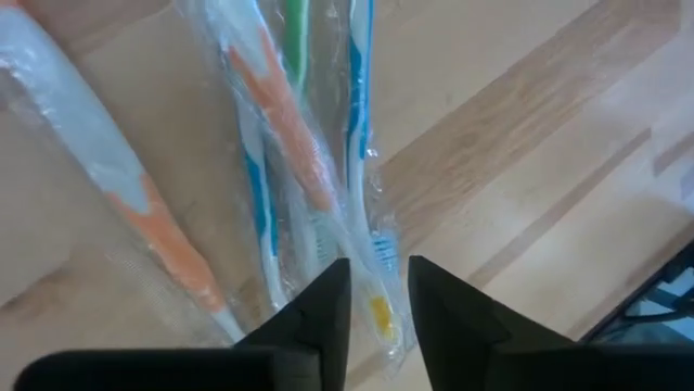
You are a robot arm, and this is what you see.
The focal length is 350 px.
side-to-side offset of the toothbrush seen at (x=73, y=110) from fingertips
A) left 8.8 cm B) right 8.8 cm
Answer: A
